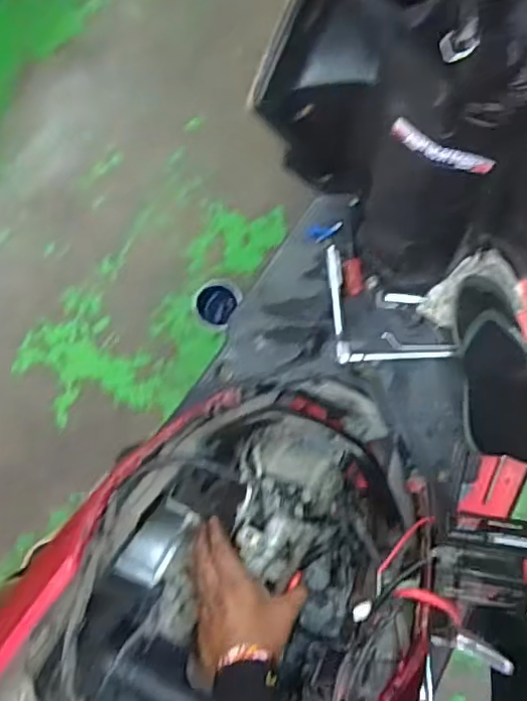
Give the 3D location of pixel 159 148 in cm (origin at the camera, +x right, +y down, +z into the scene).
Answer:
(-26.3, -53.1, 155.6)

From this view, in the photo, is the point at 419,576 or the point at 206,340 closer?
the point at 419,576

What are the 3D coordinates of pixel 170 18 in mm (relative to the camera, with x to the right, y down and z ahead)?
(-238, -879, 1548)

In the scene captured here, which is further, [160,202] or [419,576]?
[160,202]

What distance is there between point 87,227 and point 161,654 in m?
1.104

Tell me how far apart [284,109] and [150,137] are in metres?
0.991

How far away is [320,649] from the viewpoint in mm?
690

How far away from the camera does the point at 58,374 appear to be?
4.778 ft

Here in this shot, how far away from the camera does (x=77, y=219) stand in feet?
4.993

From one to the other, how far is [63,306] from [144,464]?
2.925ft

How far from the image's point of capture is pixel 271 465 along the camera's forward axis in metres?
0.743

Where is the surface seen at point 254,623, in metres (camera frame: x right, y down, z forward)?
(-0.005, 0.286, 0.646)

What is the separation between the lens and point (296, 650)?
70.7cm

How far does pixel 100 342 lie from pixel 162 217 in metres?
0.331

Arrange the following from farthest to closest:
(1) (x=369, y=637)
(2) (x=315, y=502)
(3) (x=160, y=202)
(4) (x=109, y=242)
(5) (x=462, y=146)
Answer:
(4) (x=109, y=242), (3) (x=160, y=202), (2) (x=315, y=502), (1) (x=369, y=637), (5) (x=462, y=146)

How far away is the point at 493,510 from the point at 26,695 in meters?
0.825

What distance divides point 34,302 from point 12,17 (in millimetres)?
758

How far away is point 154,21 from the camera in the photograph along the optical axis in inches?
60.35

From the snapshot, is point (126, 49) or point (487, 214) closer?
point (487, 214)

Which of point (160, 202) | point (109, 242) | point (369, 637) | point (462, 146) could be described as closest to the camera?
point (462, 146)

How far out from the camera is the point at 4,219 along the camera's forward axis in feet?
4.964

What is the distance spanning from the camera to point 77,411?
144.1 cm

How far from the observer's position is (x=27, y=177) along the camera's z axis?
5.054 feet
